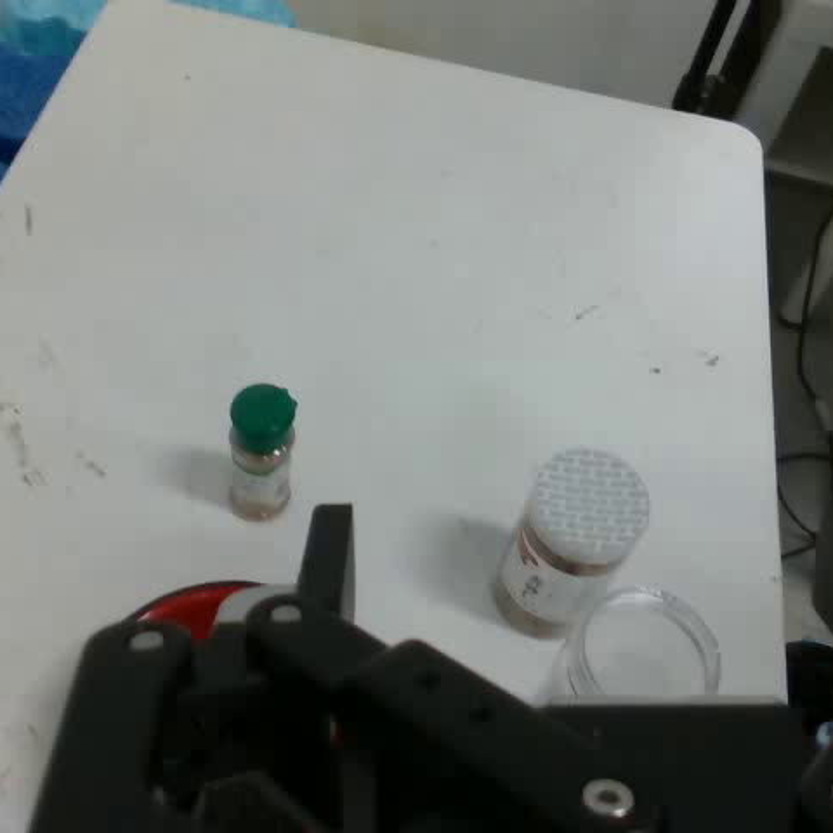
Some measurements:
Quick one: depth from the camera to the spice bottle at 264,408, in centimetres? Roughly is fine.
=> 60 centimetres
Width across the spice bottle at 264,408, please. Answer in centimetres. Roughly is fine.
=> 3 centimetres
